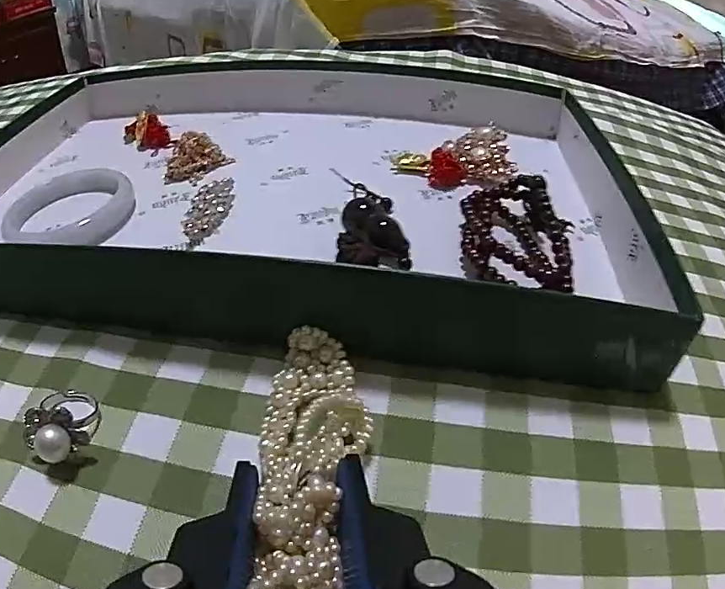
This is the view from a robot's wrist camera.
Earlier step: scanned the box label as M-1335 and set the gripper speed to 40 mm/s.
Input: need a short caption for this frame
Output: Gripper with pearl strands beside a jewelry box
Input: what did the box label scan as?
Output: The box label scanned as M-1335.
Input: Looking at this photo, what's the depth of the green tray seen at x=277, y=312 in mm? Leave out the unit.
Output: 150
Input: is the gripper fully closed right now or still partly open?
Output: Partly open, around the beads
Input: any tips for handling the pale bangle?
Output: Grip gently, avoid knocking or dropping it
